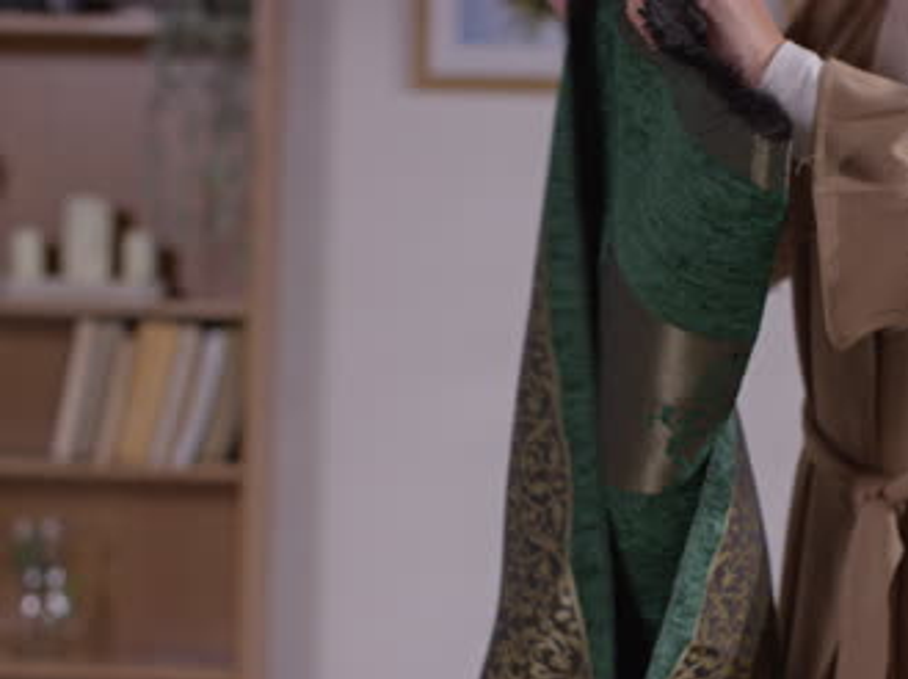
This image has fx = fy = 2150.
What is the distance between the camera and the book at (147, 390)? Report lengths in metres.
=> ~3.12 m
If you stretched a string from the row of books at (150, 396) straight to the white candle at (86, 241), how long would it be? Report lengths in metres.
=> ~0.25 m
What depth does the camera see the white candle at (86, 241) at? Report lengths in metres.
=> ~3.15 m
Along the viewing direction, how far away is the row of books? Report lengths in metres.
=> ~3.12 m
Find the distance between the spot at (476, 556) and the camera. Report lengths in metres.
=> ~3.23 m
